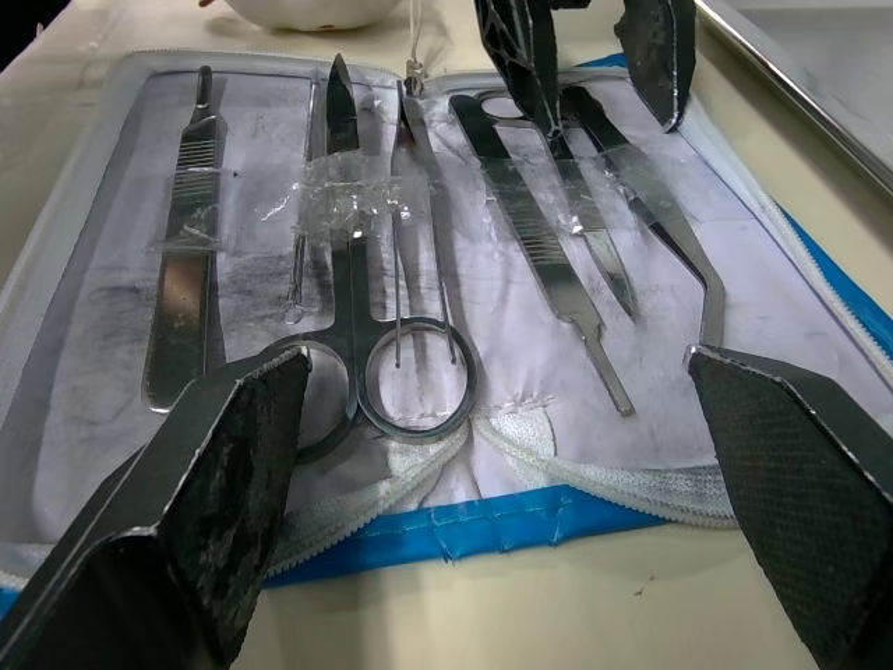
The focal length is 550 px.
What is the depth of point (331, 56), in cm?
21.2
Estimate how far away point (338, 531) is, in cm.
8.8
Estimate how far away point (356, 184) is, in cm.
13.9
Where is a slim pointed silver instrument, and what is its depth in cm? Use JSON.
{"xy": [177, 338], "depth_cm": 10.6}
